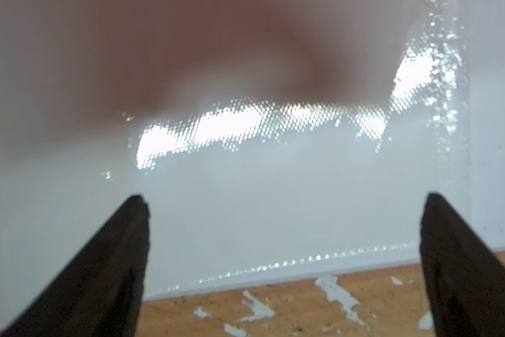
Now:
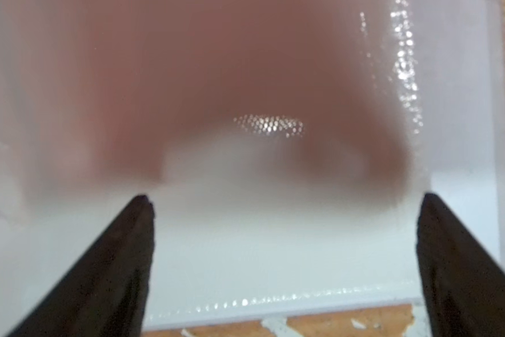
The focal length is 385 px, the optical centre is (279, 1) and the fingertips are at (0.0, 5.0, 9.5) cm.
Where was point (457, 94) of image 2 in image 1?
[494, 83]
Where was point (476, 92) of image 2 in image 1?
out of view
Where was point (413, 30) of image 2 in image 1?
[466, 32]
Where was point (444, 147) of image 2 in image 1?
[481, 126]
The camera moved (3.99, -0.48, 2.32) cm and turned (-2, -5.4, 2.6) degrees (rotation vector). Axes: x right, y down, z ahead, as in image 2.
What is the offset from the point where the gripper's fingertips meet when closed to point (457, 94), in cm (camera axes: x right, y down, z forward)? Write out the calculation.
Same point in image 1: (494, 83)
Lens distortion: small
With the camera's turn undone = (494, 83) rotated by (2, 5.4, -2.6) degrees = (546, 62)
Shift in x = 546 - 457 = 89 px
Pixels from centre = 546 - 279 = 267 px
Depth = (focal length * move right - pixels from centre * move ahead) / shift = (385 * 3.99 - 267 * 2.32) / 89 = (1536.15 - 619.44) / 89 = 916.71 / 89 = 10.3 cm
Right of the camera: about 4.8 cm
Down from the camera: about 2.3 cm
From the fingertips = (right, down, depth) - fingertips = (4.8, 2.3, 10.3) - (0.0, 5.0, 9.5) = (4.8, -2.7, 0.8) cm
Between the fingers? no
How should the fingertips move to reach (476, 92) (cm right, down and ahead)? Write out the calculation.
Same point in image 1: out of view, so can't triangulate
Estimated depth: about 10.3 cm
Right of the camera = (x - centre x) * depth / focal length = (476 - 279) * 10.3 / 385 = 5.3 cm
Down from the camera = (y - centre y) * depth / focal length = (92 - 1) * 10.3 / 385 = 2.4 cm
From the fingertips = (right, down, depth) - fingertips = (5.3, 2.4, 10.3) - (0.0, 5.0, 9.5) = (5.3, -2.6, 0.8) cm
Between the fingers? no
